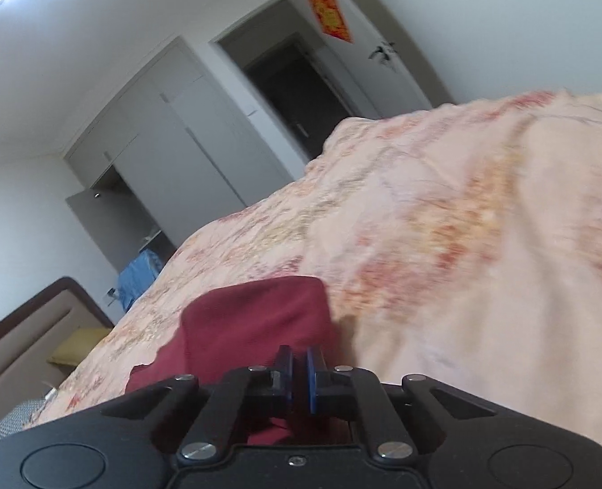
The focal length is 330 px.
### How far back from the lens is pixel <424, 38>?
193.0 centimetres

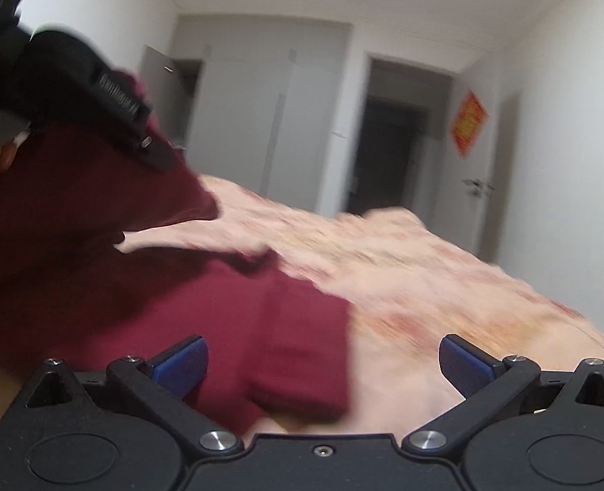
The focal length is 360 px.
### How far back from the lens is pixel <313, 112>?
294.5 centimetres

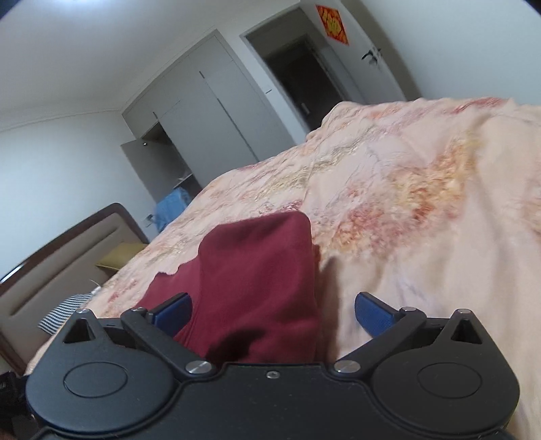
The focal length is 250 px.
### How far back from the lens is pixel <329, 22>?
181.6 centimetres

